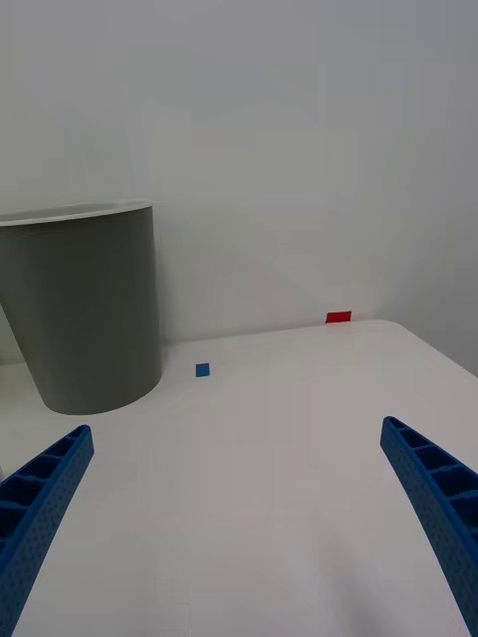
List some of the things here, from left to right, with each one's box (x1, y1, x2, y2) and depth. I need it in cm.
1. gray trash bin: [0, 202, 160, 415]; 40.0 cm
2. blue square sticker: [196, 363, 210, 377]; 55.0 cm
3. red tape piece: [326, 311, 352, 323]; 67.6 cm

